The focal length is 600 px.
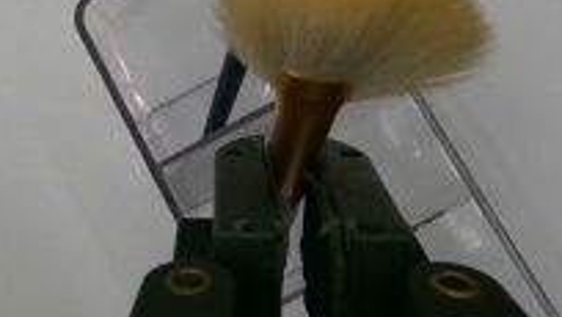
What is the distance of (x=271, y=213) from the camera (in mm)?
86

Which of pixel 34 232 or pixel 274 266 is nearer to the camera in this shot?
pixel 274 266

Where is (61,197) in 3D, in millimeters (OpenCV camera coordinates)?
(-85, 15, 225)

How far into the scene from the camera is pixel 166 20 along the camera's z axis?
24.0cm

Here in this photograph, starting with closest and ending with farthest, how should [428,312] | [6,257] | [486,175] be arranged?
[428,312] < [6,257] < [486,175]

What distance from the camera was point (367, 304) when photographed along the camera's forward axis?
7.8cm

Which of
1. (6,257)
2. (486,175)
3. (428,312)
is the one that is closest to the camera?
(428,312)

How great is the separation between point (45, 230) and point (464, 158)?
167 millimetres

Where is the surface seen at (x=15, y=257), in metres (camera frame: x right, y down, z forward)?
(-0.101, 0.038, 0.219)

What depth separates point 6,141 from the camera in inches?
8.94

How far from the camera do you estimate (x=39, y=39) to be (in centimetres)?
23.6

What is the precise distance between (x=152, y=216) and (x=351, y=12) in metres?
0.160

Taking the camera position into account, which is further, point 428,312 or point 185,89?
point 185,89

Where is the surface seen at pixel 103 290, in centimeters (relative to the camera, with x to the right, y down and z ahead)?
(-6.7, 4.9, 22.0)

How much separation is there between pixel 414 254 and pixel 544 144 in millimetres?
194

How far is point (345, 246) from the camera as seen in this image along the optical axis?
7.9 cm

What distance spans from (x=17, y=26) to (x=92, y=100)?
46mm

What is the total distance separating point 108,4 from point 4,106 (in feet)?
0.381

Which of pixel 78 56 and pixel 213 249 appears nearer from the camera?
pixel 213 249

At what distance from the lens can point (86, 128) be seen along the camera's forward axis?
0.756 feet

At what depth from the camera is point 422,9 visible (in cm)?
8.6

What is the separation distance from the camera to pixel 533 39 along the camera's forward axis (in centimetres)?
26.0

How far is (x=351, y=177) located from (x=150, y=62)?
0.160 m
